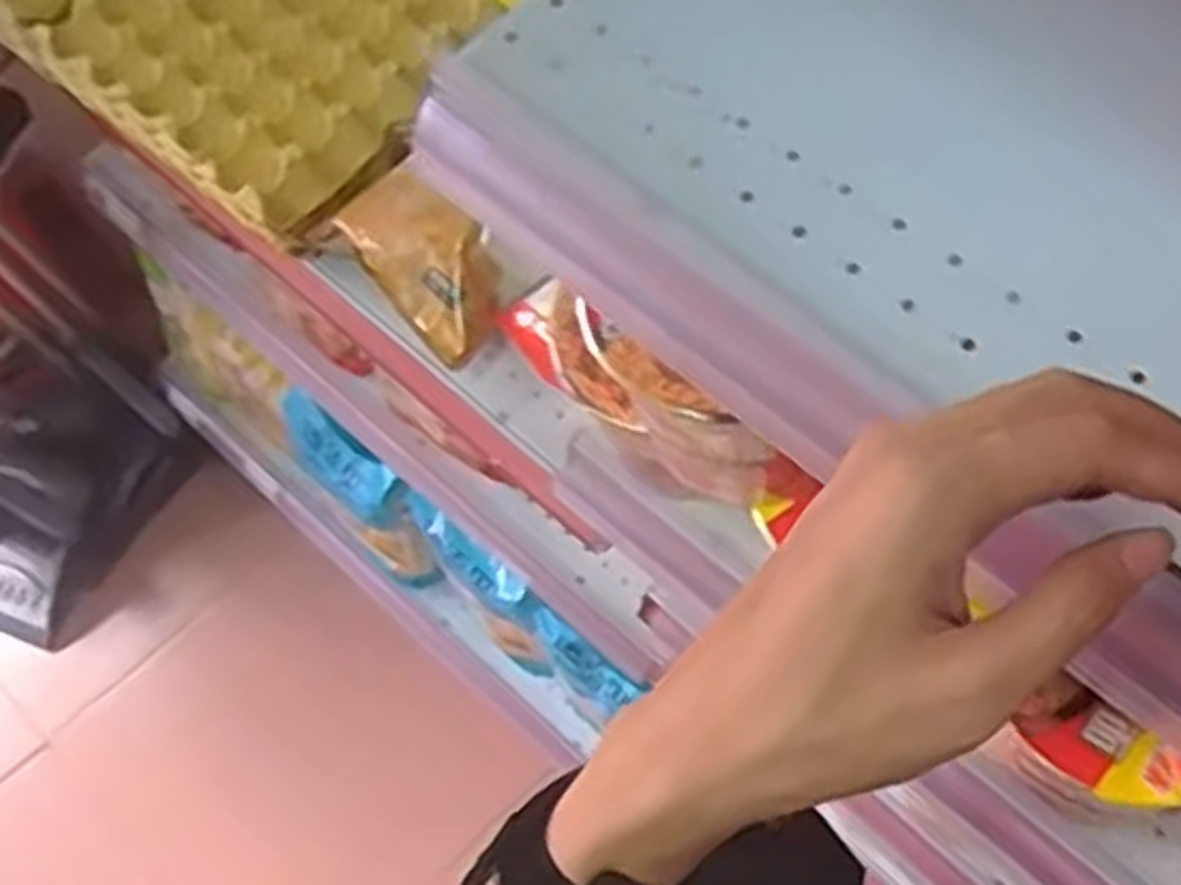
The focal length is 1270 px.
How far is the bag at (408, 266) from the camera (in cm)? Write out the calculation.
Opposite edges: (372, 184), (491, 338)
True span ≈ 13.3 cm
Span in pixels = √((491 − 372)² + (338 − 184)²) = 195 px
Depth = focal length × true span / span in pixels = 1270 × 13.3 / 195 = 86.6 cm
